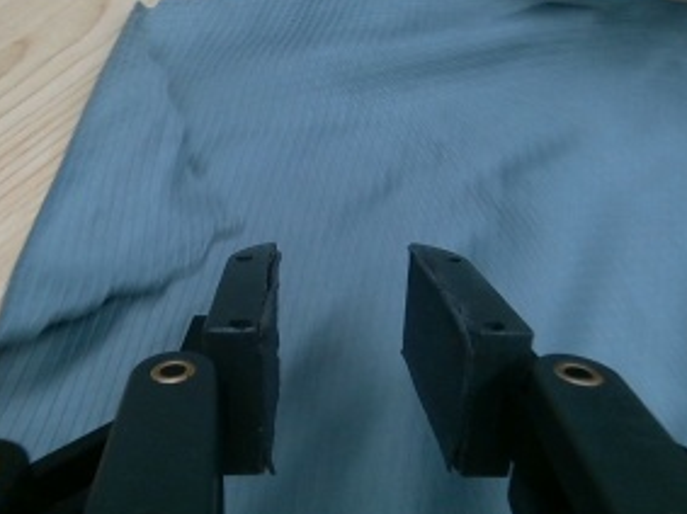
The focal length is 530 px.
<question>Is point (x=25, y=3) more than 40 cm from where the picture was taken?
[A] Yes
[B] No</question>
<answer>[B]</answer>
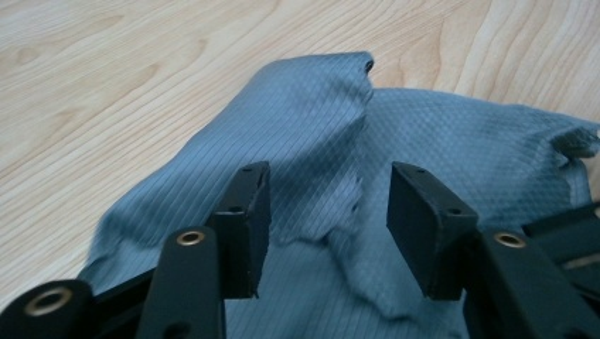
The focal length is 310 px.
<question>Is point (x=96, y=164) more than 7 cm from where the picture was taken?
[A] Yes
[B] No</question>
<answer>[A]</answer>
